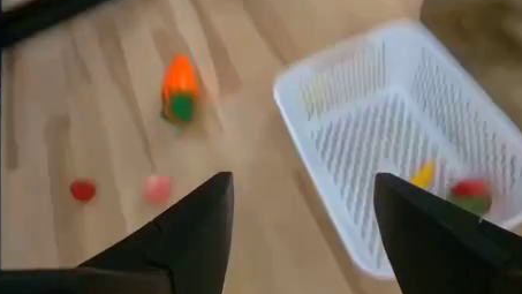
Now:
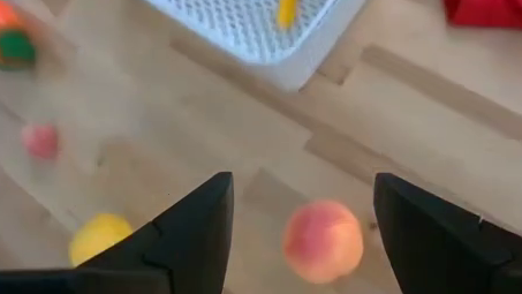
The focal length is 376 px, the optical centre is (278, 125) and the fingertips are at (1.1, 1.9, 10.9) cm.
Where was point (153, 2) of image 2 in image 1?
[294, 137]
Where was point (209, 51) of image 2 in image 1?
[319, 199]
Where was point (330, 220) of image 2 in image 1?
out of view
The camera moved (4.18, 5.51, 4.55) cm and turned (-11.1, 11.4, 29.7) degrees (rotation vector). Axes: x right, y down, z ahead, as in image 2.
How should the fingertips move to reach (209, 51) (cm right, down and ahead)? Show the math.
Match in image 1: (319, 199)
Lens distortion: small
Without the rotation = (319, 199) rotated by (11.1, -11.4, -29.7) degrees = (259, 117)
Shift in y = 117 - 51 = 66 px
Pixels from centre = 117 - 125 = -8 px
Depth = (focal length × move down - pixels from centre × move ahead) / shift = (376 × 5.51 - (-8) × 4.55) / 66 = (2071.76 - (-36.4)) / 66 = 2108.16 / 66 = 31.9 cm
Right of the camera = (x - centre x) × depth / focal length = (209 - 278) × 31.9 / 376 = -5.9 cm
Down from the camera = (y - centre y) × depth / focal length = (51 - 125) × 31.9 / 376 = -6.3 cm
Offset = (right, down, depth) - fingertips = (-5.9, -6.3, 31.9) - (1.1, 1.9, 10.9) = (-7.0, -8.2, 21.0) cm
Between the fingers? no
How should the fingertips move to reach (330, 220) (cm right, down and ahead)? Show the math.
Match in image 1: out of view, so can't triangulate
Depth ≈ 23.5 cm
Right of the camera = (x - centre x) × depth / focal length = (330 - 278) × 23.5 / 376 = 3.2 cm
Down from the camera = (y - centre y) × depth / focal length = (220 - 125) × 23.5 / 376 = 5.9 cm
Offset = (right, down, depth) - fingertips = (3.2, 5.9, 23.5) - (1.1, 1.9, 10.9) = (2.1, 4.0, 12.6) cm
Between the fingers? no
